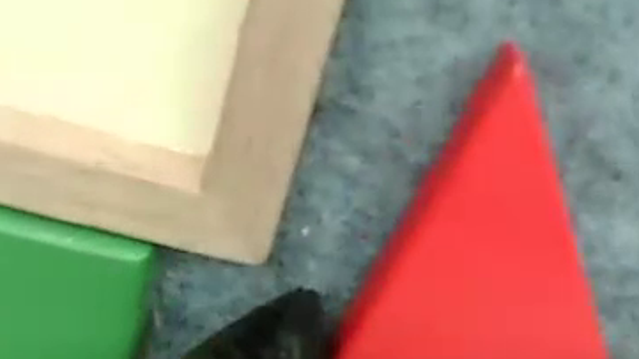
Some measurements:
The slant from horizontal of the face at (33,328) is 1°.
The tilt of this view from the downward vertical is 31°.
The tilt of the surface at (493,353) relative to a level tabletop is 3°.
